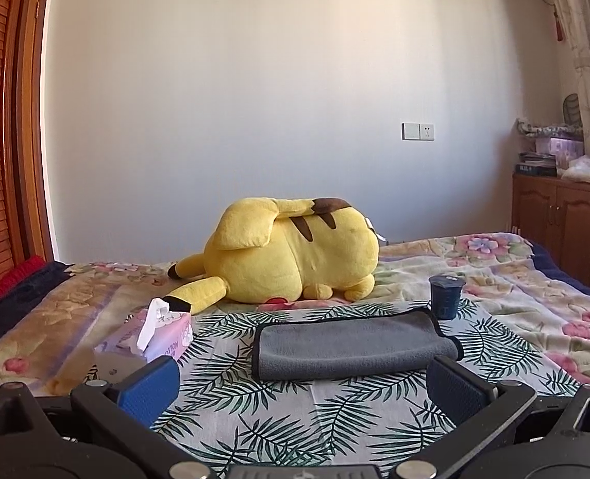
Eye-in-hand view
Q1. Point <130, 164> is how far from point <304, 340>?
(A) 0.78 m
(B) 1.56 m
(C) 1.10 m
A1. (B) 1.56 m

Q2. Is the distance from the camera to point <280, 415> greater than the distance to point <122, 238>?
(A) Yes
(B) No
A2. (B) No

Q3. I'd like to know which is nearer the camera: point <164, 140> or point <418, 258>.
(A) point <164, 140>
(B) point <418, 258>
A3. (B) point <418, 258>

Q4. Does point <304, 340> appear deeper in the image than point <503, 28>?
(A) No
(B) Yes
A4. (A) No

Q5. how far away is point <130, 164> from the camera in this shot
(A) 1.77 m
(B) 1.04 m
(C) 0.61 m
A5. (A) 1.77 m

